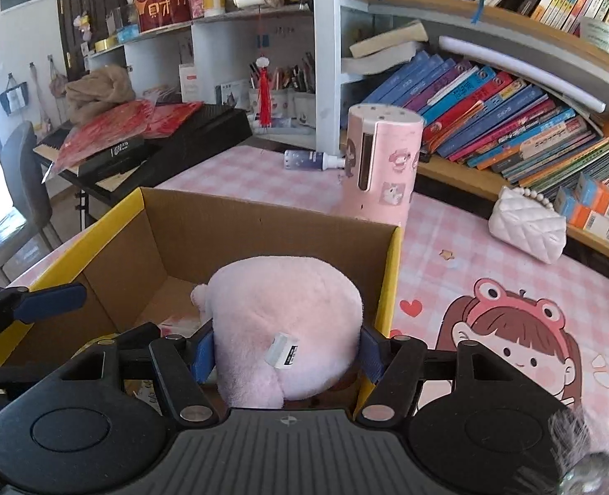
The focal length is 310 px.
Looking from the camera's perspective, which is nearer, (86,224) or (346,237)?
(346,237)

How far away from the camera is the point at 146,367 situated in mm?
78

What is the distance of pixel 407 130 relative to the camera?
0.898ft

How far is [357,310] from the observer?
120 millimetres

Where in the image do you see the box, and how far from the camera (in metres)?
[198,240], 0.276 metres

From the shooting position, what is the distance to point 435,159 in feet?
1.657

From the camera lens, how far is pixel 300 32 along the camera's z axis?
2.298ft

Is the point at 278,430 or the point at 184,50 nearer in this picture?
the point at 278,430

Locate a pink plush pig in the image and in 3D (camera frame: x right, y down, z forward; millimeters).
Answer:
(285,327), at (-6, 28, 107)

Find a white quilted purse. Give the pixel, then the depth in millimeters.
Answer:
[528, 225], 337 millimeters

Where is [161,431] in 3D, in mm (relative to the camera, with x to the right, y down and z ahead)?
(-27, 35, 47)

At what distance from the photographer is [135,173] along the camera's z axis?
50.7cm

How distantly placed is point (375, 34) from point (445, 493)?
0.777 m

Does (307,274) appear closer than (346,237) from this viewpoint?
Yes

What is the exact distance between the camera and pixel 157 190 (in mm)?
255

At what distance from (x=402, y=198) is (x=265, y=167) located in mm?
302

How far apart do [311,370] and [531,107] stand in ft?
1.730

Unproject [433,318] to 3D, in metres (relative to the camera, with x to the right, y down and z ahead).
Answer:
(0.131, 0.072, 0.290)

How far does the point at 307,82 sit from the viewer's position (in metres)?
0.674

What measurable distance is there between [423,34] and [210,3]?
1.623 ft
